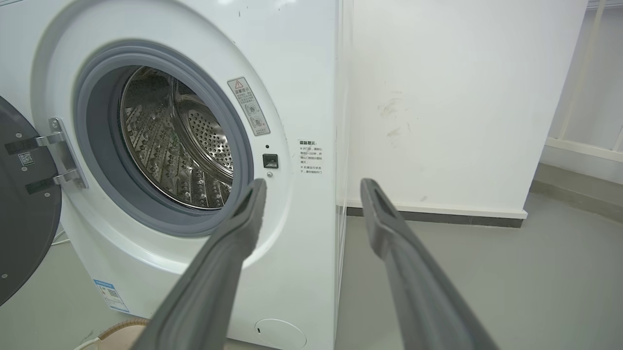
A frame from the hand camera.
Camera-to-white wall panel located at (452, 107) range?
Approx. 80.4 centimeters.
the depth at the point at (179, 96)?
Approx. 72.3 centimeters.
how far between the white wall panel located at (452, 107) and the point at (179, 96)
Approx. 88.0 centimeters.
